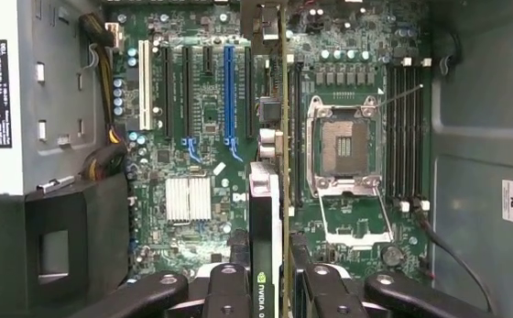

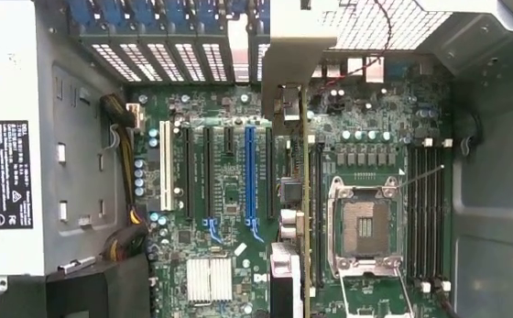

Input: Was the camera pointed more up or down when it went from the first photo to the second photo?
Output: up
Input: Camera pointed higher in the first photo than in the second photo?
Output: no
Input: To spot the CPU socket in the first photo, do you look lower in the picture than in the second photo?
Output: no
